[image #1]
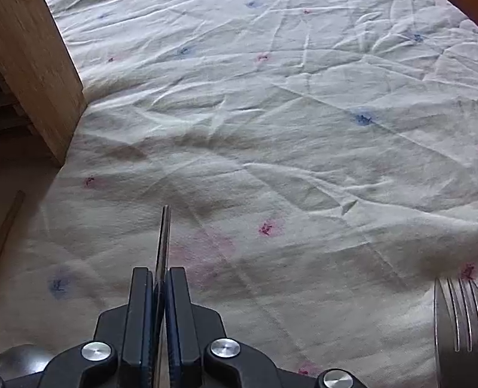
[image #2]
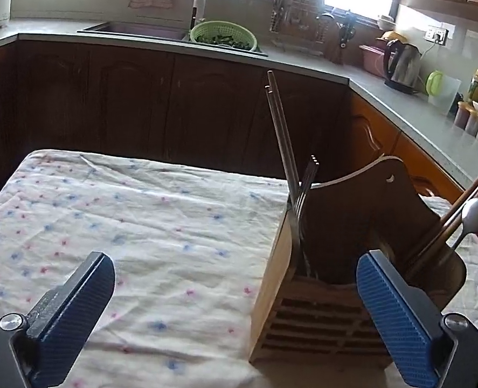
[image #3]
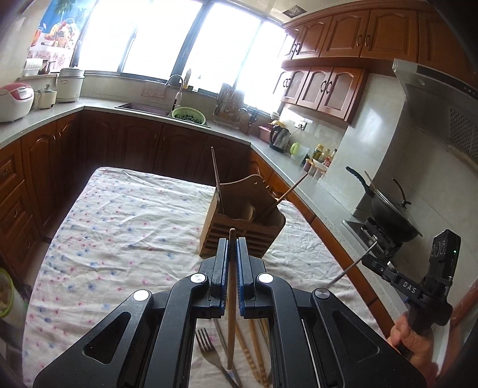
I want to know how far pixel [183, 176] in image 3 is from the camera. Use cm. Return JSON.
{"answer_cm": 150.3}

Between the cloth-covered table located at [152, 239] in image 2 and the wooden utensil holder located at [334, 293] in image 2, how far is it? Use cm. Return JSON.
{"answer_cm": 22.8}

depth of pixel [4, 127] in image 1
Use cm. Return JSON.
{"answer_cm": 16.8}

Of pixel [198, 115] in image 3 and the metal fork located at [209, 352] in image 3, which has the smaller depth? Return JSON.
{"answer": "metal fork located at [209, 352] in image 3"}

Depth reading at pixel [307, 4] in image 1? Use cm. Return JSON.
{"answer_cm": 26.7}

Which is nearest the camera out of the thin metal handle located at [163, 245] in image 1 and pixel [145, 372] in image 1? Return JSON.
{"answer": "pixel [145, 372] in image 1"}

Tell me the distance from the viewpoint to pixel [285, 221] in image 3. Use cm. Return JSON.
{"answer_cm": 35.9}

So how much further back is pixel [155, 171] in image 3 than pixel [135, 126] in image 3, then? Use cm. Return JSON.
{"answer_cm": 23.8}

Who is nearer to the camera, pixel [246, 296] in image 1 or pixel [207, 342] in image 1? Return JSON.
{"answer": "pixel [207, 342] in image 1"}

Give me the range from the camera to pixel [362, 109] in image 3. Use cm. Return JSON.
{"answer_cm": 82.8}

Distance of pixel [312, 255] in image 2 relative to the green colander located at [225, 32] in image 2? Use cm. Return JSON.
{"answer_cm": 143.7}

